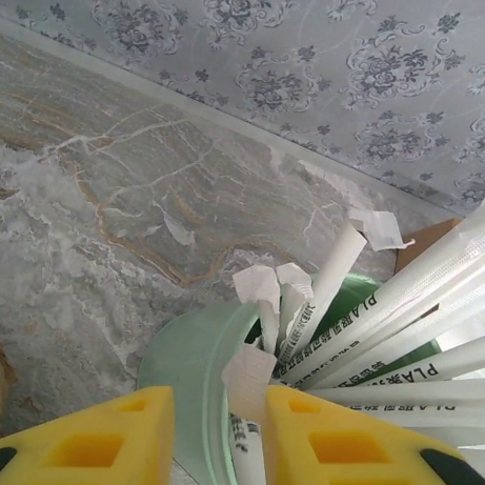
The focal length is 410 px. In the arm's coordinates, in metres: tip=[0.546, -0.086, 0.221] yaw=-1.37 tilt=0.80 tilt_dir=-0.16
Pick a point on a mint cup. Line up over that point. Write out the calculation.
Mint cup: at (200, 444)
Going straight down, the gripper lands at: (112, 387)
Gap right in the image ≈ 0.017 m
Gap up in the image ≈ -0.018 m
Image right, in the arm's axes = (cos(yaw), sin(yaw)) = (cos(-1.37), sin(-1.37)) = (0.199, -0.980)
Image up, in the arm's axes = (-sin(yaw), cos(yaw)) = (0.980, 0.199)
Move = gap right × image right + gap up × image up = 0.017 × (0.199, -0.980) + (-0.018) × (0.980, 0.199) = (-0.014, -0.020) m
New position = tip + move = (0.546, -0.086) + (-0.014, -0.020) = (0.532, -0.106) m
Distance to move = √((-0.014)² + (-0.020)²) = 0.024 m
Lined up to begin with (within 0.02 m)? 0.024 ≥ 0.02, so no
